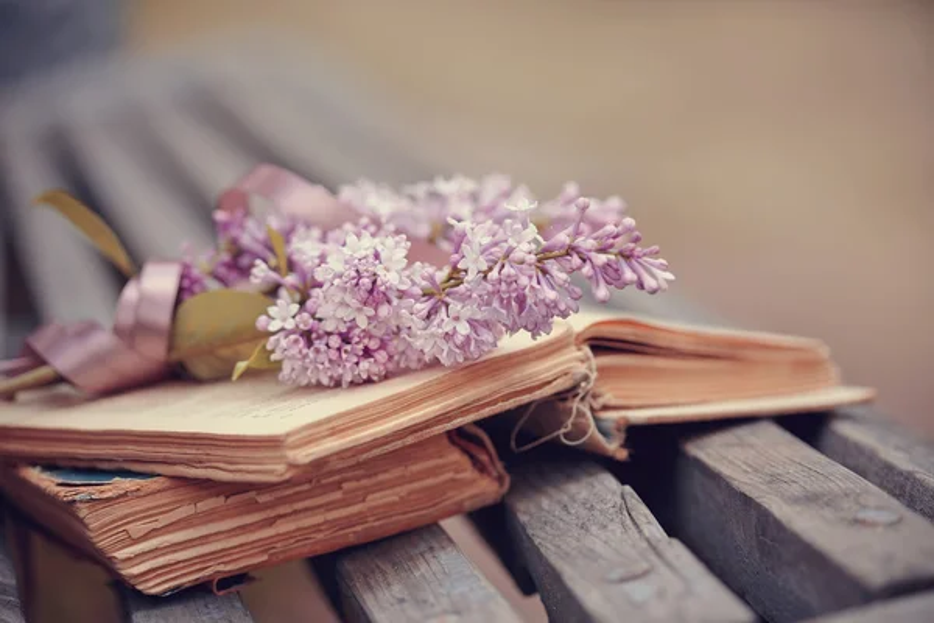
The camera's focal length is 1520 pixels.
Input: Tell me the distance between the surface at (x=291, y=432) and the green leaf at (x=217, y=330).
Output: Approximately 4.5 inches.
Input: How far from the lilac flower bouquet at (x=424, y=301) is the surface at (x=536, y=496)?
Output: Best guess: 3.8 inches.
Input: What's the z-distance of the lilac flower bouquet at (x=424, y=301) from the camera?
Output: The lilac flower bouquet at (x=424, y=301) sits about 22.4 inches away.
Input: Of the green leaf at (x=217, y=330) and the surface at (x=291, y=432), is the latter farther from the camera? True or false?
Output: false
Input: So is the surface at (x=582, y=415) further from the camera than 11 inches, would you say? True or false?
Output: true
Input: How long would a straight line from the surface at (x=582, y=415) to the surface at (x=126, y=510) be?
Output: It comes to 7.1 inches.
